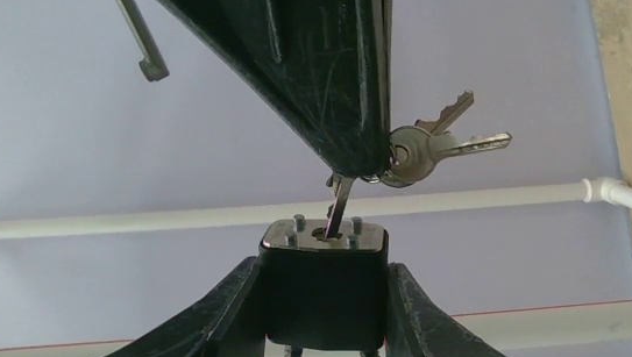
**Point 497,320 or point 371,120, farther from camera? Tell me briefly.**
The farther one is point 497,320.

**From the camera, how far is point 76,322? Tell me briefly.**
Estimated at 686 mm.

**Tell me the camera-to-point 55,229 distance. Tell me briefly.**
Looks like 690 mm.

